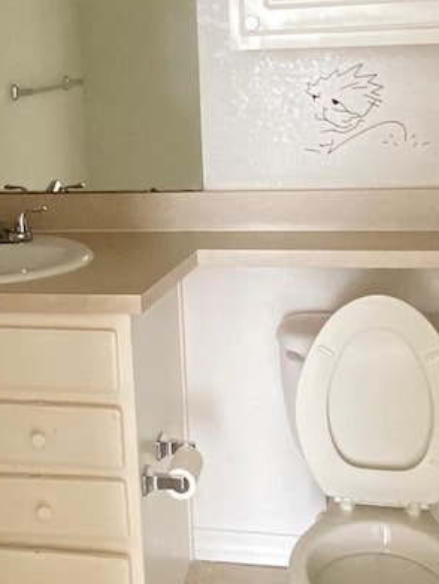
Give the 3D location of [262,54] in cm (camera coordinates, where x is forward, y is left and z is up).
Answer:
(182, -10, 54)

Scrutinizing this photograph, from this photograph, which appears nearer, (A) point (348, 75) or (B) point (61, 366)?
(B) point (61, 366)

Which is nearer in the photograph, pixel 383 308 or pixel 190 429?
pixel 383 308

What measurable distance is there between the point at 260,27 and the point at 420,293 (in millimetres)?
764

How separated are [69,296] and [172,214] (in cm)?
54

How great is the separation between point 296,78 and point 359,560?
3.38 feet

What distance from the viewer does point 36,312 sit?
149 centimetres

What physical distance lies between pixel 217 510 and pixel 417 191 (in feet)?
3.14

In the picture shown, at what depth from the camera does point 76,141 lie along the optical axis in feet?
6.31

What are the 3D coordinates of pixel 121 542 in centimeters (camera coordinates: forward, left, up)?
(160, 19, -47)

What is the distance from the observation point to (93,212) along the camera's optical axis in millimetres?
1956

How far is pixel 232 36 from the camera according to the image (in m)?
1.57

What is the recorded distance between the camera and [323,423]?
1740 millimetres

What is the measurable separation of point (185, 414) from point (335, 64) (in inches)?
36.2

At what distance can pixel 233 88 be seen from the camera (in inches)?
73.0

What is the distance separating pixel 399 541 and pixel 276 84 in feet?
3.26

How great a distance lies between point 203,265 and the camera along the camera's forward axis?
1756 mm

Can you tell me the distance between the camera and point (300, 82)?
72.1 inches

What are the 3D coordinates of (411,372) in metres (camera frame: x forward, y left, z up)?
(1.70, -0.38, -0.16)

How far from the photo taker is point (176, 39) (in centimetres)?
183

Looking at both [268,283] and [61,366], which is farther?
[268,283]
